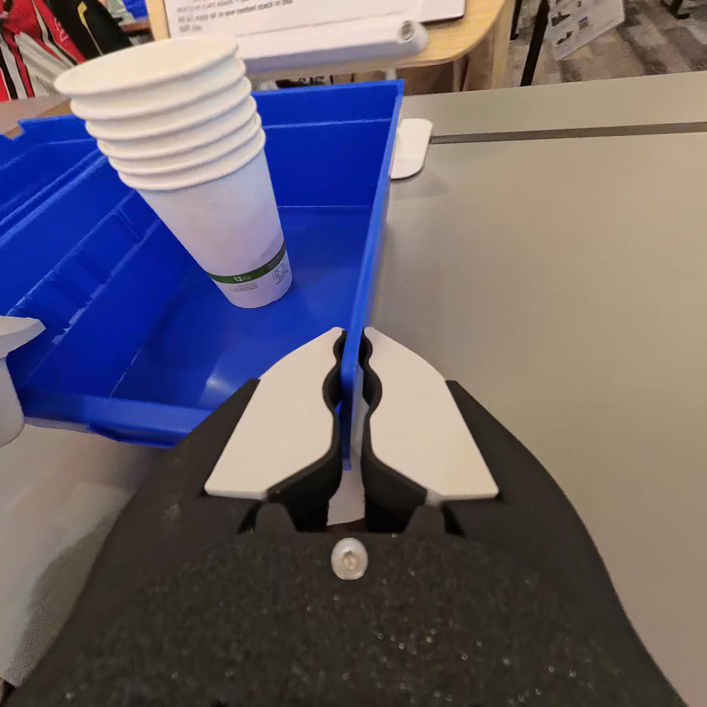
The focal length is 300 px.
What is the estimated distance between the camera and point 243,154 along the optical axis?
0.170 m

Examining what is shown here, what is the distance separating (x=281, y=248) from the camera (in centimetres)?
23.8

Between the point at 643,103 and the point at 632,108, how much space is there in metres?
0.022

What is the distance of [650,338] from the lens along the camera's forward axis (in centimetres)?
20.7

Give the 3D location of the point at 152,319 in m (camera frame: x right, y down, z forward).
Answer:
(-0.173, -0.029, 0.256)

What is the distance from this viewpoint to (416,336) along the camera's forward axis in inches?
9.29

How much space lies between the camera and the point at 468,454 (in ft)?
0.234

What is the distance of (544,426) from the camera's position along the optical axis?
184 millimetres

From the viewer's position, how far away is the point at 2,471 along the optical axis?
220 millimetres

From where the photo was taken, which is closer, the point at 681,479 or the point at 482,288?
the point at 681,479

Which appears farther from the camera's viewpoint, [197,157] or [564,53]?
[564,53]

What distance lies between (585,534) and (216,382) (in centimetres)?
22.2

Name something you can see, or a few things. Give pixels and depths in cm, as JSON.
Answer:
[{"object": "grey table", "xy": [555, 305], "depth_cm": 23.4}]

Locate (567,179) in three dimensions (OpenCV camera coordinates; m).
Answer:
(0.231, -0.187, 0.319)

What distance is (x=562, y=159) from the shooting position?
0.342 meters

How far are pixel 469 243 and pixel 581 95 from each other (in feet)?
1.187

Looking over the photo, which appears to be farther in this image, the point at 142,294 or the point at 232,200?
the point at 142,294
